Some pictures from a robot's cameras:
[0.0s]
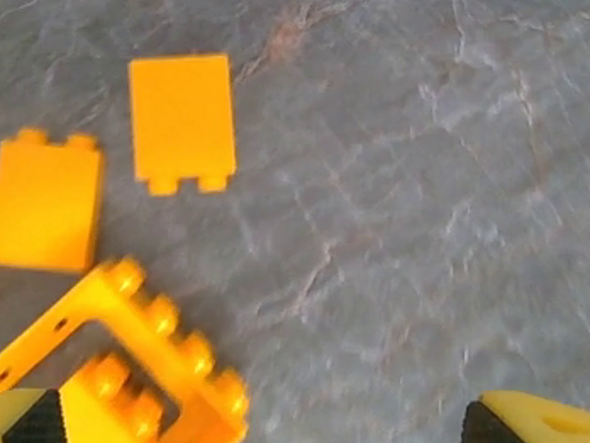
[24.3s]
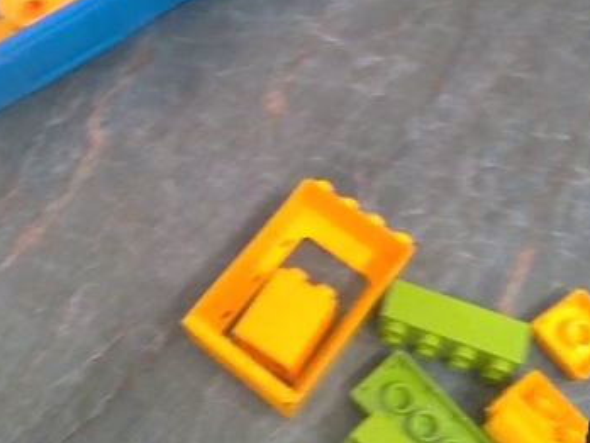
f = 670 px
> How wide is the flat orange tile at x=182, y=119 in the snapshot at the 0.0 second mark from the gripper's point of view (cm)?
3.2
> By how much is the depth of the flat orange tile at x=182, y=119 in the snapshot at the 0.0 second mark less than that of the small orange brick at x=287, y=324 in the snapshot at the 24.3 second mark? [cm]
9.6
